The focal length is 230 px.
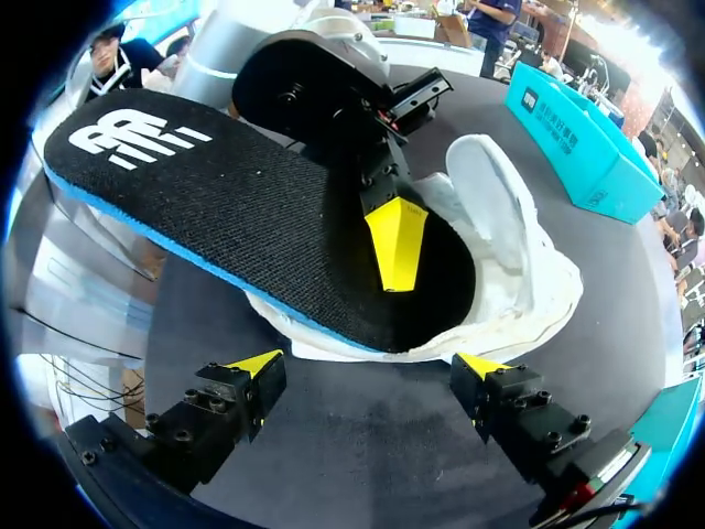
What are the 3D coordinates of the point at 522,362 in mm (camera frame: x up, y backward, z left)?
(-92, -183, -156)

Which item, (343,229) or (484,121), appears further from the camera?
(484,121)

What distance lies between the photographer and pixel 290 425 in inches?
6.55

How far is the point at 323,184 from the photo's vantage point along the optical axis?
8.9 centimetres

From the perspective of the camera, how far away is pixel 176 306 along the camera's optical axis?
0.691 feet

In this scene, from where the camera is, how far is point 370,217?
101mm

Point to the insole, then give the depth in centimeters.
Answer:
[255,209], 6.3 centimeters

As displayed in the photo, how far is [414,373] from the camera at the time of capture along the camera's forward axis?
0.187 meters

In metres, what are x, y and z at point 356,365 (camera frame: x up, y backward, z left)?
(-0.082, -0.191, 0.010)

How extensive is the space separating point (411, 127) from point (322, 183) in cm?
7.6

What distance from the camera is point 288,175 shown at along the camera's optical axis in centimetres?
7.6

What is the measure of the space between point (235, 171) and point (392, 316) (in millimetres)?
83

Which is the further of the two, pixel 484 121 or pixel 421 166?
pixel 484 121

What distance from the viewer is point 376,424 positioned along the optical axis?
168 mm

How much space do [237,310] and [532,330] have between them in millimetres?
275

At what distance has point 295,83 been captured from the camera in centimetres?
8.9

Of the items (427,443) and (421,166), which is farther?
(421,166)

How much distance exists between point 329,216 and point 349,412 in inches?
6.58
